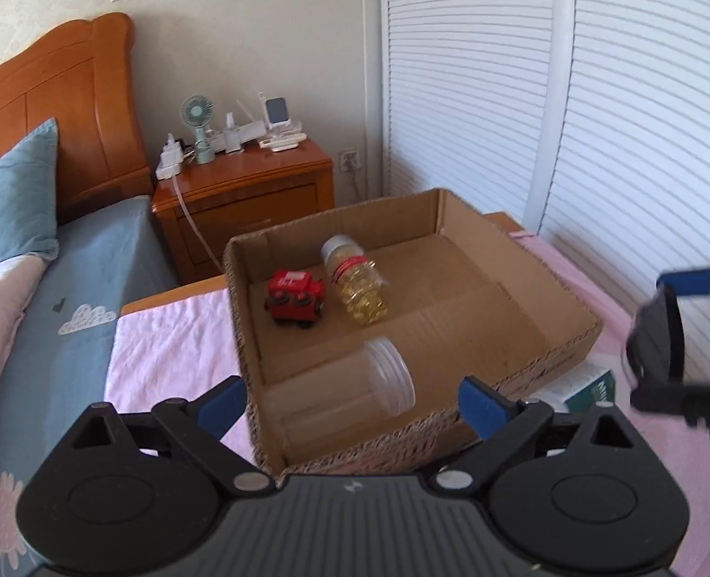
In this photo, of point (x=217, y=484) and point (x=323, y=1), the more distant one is point (x=323, y=1).
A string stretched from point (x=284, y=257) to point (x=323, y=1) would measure 108 cm.
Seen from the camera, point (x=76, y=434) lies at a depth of 6 cm.
